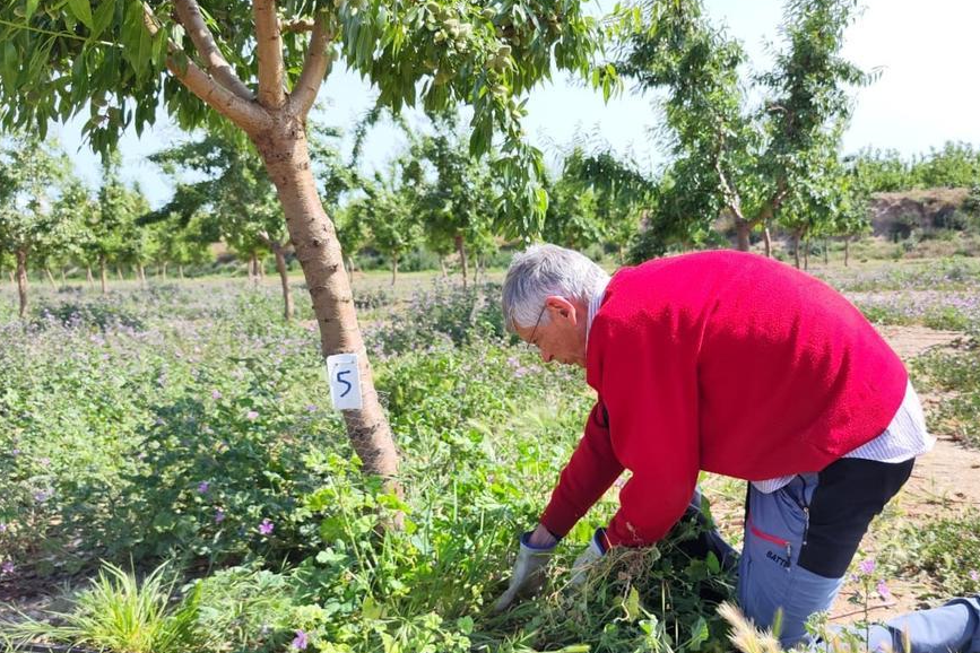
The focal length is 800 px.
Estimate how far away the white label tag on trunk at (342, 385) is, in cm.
332.2
